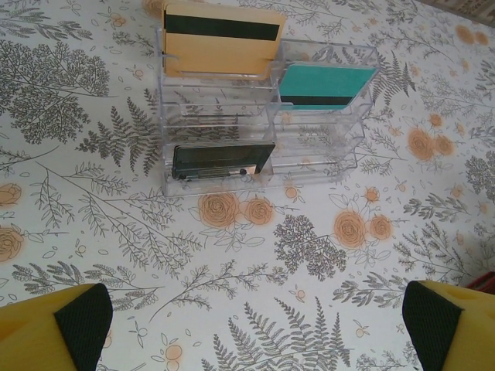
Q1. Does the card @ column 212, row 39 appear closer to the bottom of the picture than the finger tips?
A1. No.

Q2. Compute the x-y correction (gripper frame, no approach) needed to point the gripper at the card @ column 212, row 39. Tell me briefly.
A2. Move 3.1 cm left and 7.3 cm up.

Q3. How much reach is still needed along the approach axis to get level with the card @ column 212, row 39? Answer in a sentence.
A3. Moving straight along its axis, the tool tip reaches the level of the card @ column 212, row 39 after 18.0 cm.

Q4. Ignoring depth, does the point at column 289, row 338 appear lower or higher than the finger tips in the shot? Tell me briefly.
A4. The point at column 289, row 338 is lower in the shot.

